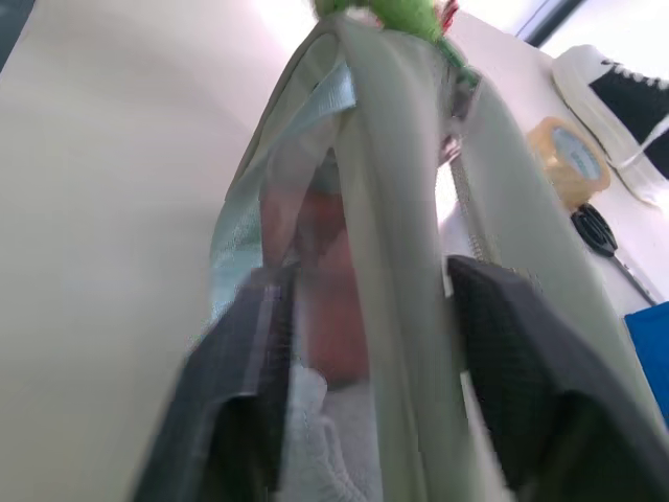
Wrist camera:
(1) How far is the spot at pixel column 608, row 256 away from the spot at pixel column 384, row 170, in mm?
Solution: Approximately 492 mm.
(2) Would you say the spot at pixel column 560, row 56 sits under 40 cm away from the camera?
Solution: no
